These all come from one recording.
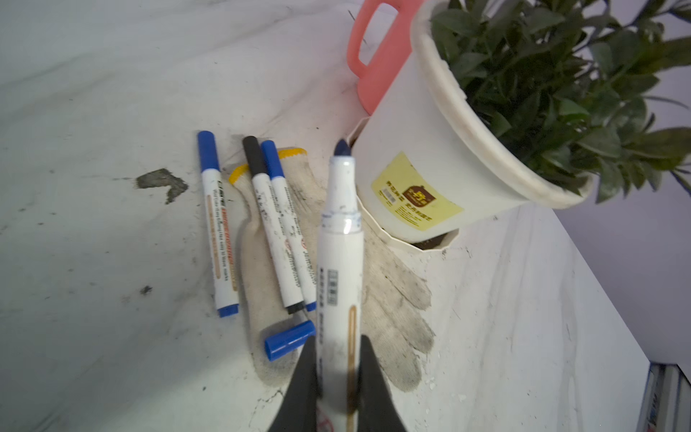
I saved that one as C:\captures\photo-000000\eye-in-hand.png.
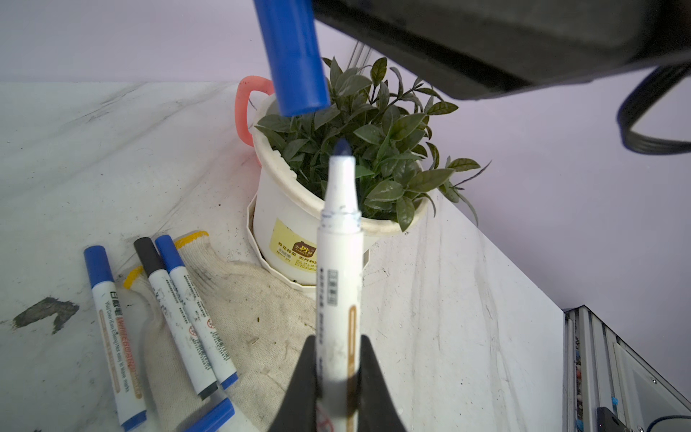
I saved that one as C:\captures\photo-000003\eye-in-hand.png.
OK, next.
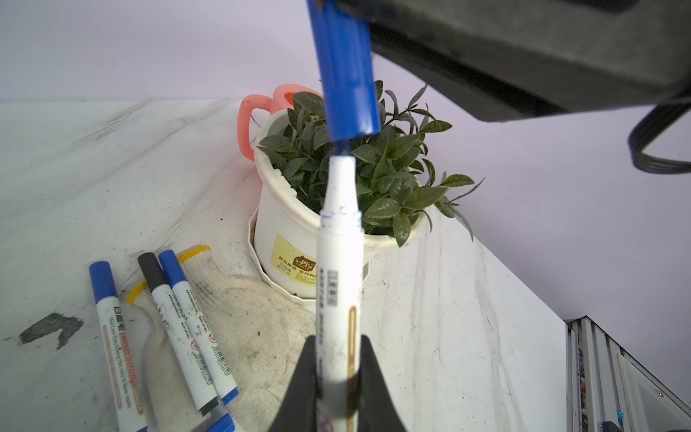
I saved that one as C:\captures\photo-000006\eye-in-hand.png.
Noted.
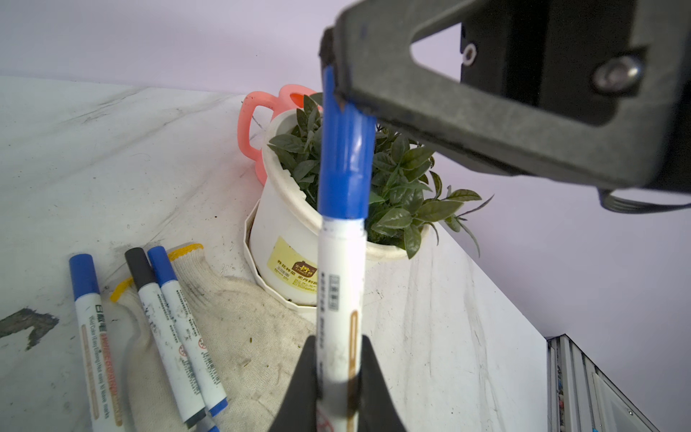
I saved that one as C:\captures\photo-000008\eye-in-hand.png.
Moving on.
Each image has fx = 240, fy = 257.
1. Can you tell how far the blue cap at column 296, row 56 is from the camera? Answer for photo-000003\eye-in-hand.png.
0.057 meters.
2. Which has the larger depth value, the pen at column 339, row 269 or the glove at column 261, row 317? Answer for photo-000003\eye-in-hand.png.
My answer is the glove.
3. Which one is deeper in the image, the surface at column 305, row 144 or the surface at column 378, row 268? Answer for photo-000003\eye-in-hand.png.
The farther one is the surface at column 378, row 268.
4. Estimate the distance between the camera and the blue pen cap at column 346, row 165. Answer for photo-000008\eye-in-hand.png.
That's 0.058 meters.
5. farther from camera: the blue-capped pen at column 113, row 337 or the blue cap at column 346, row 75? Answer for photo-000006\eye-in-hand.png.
Probably the blue-capped pen.
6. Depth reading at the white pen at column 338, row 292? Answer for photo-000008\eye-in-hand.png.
0.061 meters, roughly.
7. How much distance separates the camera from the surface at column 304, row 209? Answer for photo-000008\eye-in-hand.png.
About 0.161 meters from the camera.
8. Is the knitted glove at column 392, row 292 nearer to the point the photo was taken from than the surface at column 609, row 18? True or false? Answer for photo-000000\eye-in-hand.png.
False.
